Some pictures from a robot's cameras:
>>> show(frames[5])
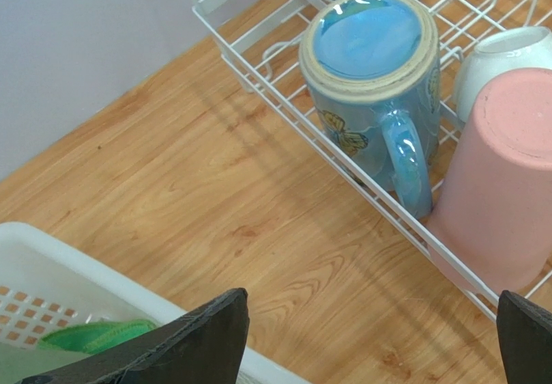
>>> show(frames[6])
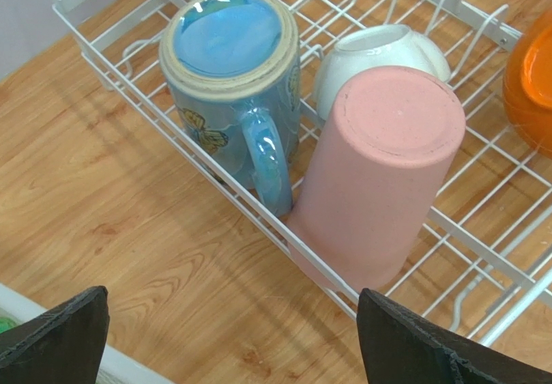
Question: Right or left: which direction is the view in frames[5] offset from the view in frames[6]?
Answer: Left.

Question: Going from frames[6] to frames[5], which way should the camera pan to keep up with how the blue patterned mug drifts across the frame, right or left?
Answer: Right.

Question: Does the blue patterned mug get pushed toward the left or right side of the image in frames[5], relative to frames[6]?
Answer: Right.

